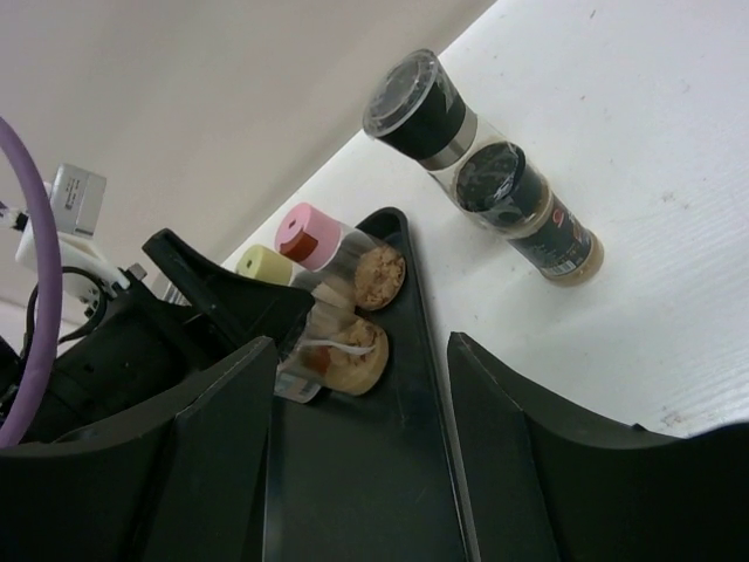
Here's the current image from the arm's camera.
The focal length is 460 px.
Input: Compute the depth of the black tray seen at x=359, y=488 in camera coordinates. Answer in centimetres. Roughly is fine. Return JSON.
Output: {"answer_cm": 35}
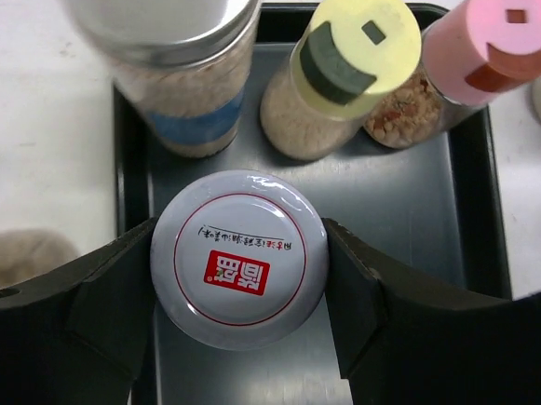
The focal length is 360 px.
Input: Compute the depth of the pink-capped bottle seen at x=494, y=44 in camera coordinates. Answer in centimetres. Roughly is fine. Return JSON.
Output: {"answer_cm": 15}
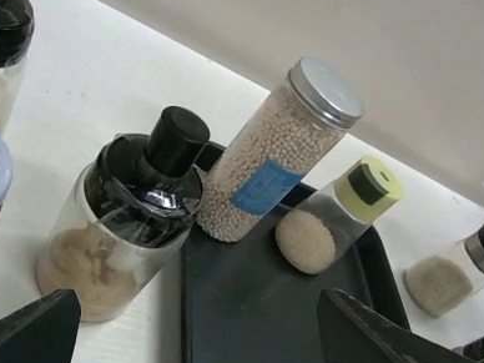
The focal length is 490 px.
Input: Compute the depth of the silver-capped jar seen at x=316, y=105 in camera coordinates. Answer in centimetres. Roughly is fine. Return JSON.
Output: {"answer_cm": 31}
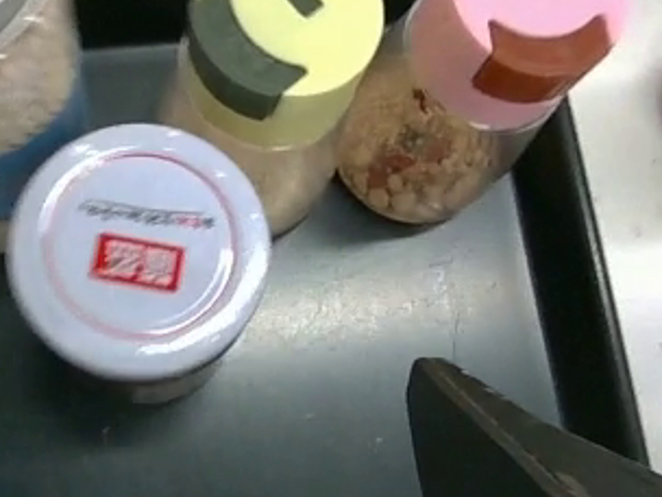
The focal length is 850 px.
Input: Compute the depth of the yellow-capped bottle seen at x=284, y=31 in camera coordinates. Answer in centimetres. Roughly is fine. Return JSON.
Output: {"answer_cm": 20}
